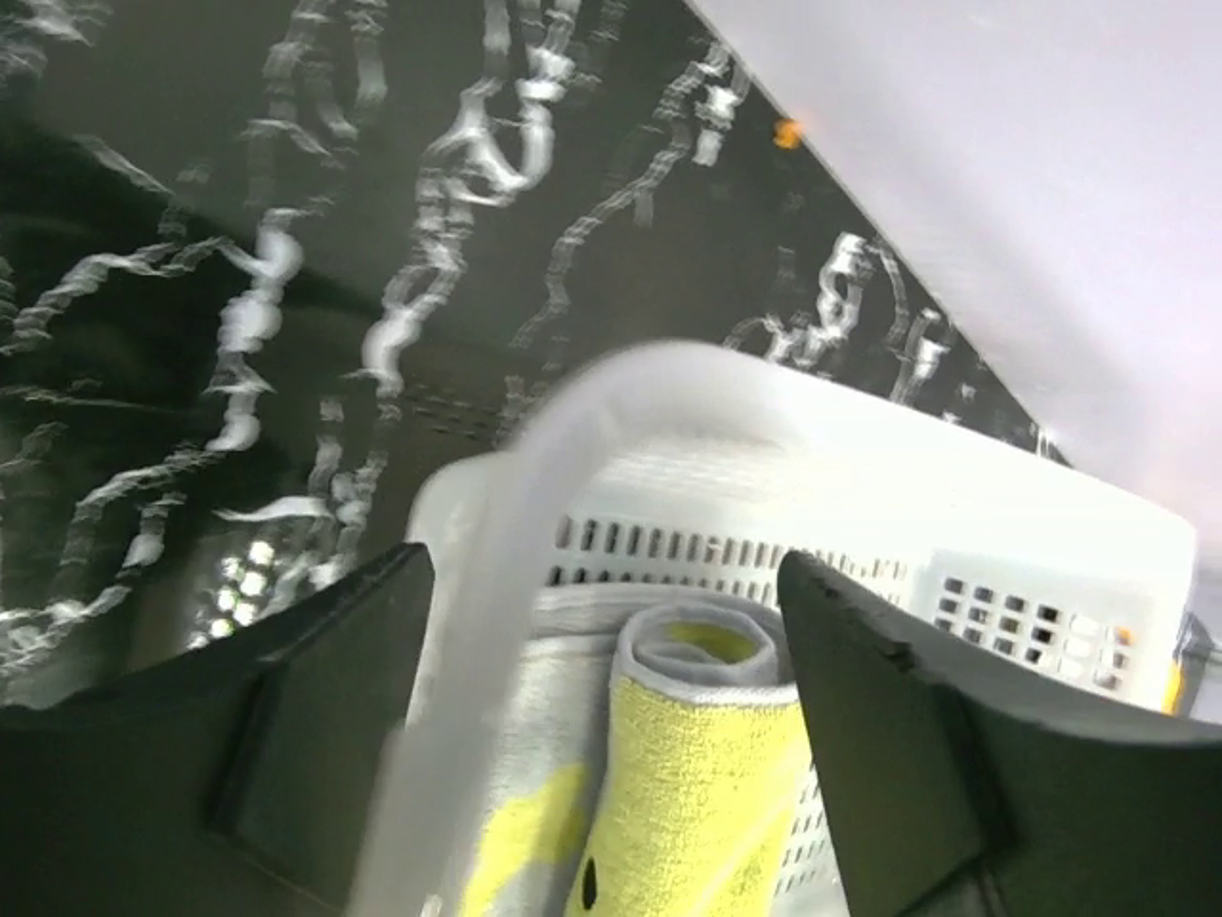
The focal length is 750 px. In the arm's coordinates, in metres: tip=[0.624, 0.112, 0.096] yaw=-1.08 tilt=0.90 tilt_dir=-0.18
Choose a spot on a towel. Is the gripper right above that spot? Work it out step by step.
Towel: at (690, 826)
Where the gripper would land: (436, 489)
Error right in the image ≈ 0.051 m
Error up in the image ≈ -0.099 m
Image right, in the arm's axes = (cos(yaw), sin(yaw)) = (cos(-1.08), sin(-1.08)) = (0.471, -0.882)
Image up, in the arm's axes = (-sin(yaw), cos(yaw)) = (0.882, 0.471)
Move = error right × image right + error up × image up = 0.051 × (0.471, -0.882) + (-0.099) × (0.882, 0.471) = (-0.063, -0.092) m
New position = tip + move = (0.624, 0.112) + (-0.063, -0.092) = (0.561, 0.020) m
Length of the move = √((-0.063)² + (-0.092)²) = 0.112 m
Lined up (within 0.02 m)? 0.112 ≥ 0.02, so no
